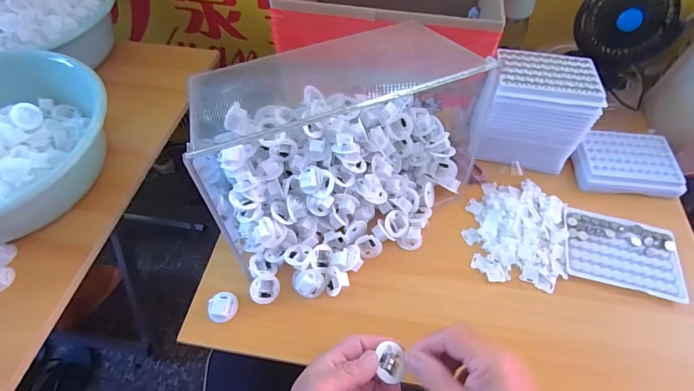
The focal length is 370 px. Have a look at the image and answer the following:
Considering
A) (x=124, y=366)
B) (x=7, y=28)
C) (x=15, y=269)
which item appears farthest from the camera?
(x=124, y=366)

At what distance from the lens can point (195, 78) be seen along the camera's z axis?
38.1 centimetres

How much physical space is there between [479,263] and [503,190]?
0.385 feet

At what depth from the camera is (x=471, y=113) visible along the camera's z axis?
46.9cm

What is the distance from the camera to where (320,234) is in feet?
1.46

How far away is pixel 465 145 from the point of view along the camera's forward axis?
1.568 feet

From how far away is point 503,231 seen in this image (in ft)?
1.48

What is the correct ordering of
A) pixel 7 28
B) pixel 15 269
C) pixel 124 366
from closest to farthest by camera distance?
1. pixel 15 269
2. pixel 7 28
3. pixel 124 366

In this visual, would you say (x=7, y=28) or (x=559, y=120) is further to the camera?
(x=7, y=28)

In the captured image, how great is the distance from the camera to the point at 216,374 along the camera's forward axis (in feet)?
1.45

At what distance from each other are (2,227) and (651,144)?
33.07 inches

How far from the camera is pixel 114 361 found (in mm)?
864

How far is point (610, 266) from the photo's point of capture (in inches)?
17.17

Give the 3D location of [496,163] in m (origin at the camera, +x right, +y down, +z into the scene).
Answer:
(0.205, -0.044, 0.504)

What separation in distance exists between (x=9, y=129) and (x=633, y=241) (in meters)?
0.78

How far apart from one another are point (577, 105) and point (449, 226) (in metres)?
0.21

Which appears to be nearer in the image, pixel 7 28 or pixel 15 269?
pixel 15 269

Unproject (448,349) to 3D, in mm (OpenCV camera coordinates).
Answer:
(82, 124, 295)

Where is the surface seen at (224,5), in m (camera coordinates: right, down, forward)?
(-0.241, -0.374, 0.721)

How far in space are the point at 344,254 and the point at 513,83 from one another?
0.29 metres

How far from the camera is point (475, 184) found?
1.658ft

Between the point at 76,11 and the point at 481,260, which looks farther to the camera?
the point at 76,11

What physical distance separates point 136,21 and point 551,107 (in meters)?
0.82
